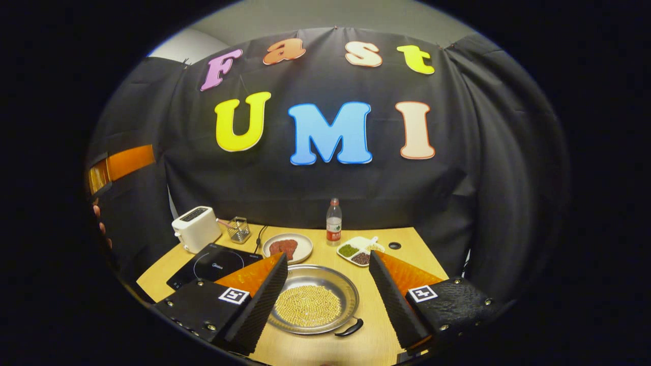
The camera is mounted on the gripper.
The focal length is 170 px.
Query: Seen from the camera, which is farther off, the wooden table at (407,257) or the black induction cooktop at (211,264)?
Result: The wooden table
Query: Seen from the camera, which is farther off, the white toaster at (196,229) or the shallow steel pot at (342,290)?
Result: The white toaster
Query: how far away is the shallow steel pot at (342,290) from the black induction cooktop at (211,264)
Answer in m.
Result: 0.434 m
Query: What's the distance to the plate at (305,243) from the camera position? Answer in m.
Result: 0.652 m
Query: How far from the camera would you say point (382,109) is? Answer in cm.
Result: 61.6 cm
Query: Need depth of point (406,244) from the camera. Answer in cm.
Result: 59.5 cm
